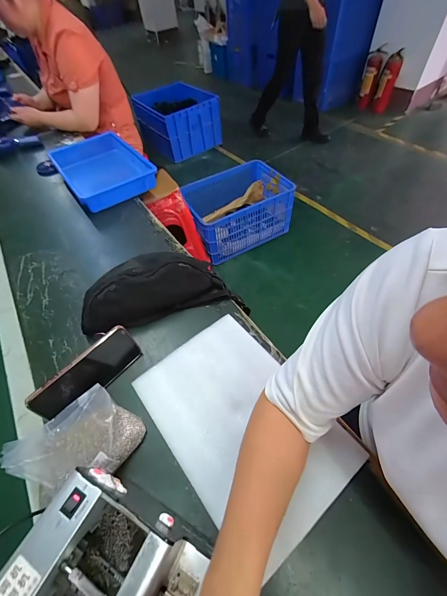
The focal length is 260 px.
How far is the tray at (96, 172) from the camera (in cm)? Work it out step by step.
Edges: (48, 154), (155, 185)
True size ≈ 37.5 cm
Apparent size = √((155 - 48)² + (185 - 154)²) = 111 px
Distance = focal length × true size / apparent size = 260 × 37.5 / 111 = 87.8 cm
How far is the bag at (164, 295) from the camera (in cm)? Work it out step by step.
Edges: (81, 330), (247, 307)
True size ≈ 35.0 cm
Apparent size = √((247 - 81)² + (330 - 307)²) = 168 px
Distance = focal length × true size / apparent size = 260 × 35.0 / 168 = 54.2 cm
